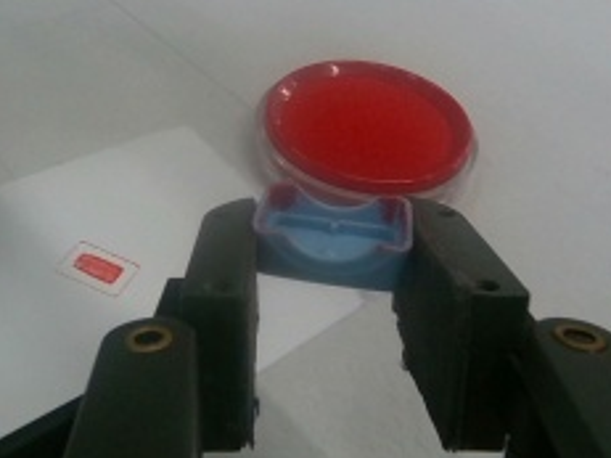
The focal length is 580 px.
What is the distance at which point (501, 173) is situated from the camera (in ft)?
0.714

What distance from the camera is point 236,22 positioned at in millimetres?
278

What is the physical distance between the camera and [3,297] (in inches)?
6.14

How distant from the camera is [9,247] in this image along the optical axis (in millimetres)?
168

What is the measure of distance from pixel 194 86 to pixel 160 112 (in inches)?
0.90

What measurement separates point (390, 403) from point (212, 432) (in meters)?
0.089

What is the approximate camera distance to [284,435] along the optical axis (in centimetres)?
13.9

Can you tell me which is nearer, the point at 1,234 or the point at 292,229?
the point at 292,229

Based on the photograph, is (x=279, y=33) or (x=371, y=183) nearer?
(x=371, y=183)

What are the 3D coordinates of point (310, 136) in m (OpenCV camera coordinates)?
(0.002, -0.032, 0.199)

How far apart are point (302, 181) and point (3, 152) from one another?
0.107 meters

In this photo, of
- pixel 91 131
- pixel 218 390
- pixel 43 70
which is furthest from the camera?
pixel 43 70

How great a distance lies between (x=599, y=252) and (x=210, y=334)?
0.553 ft

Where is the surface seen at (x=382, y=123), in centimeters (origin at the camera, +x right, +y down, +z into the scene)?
(2.7, -3.8, 20.9)

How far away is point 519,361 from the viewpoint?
6.9 cm

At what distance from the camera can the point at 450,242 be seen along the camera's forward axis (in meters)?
0.080

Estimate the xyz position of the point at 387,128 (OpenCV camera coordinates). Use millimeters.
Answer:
(29, -36, 207)

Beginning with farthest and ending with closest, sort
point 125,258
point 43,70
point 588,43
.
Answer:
1. point 588,43
2. point 43,70
3. point 125,258

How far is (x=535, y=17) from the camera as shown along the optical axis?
0.314 m

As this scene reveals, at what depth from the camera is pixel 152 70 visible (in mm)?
242

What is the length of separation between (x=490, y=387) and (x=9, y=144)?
189mm

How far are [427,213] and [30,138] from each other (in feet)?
0.549
